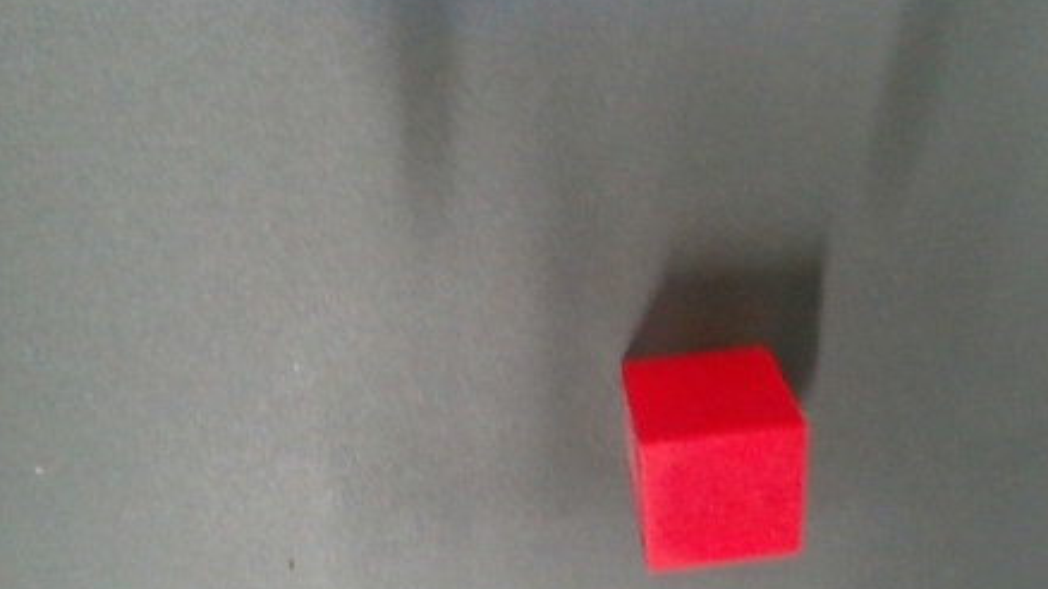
<question>How wide should I open the fingers to get around the red cube located at column 716, row 422 in centimeters? Just the number.</question>
<answer>3.6</answer>
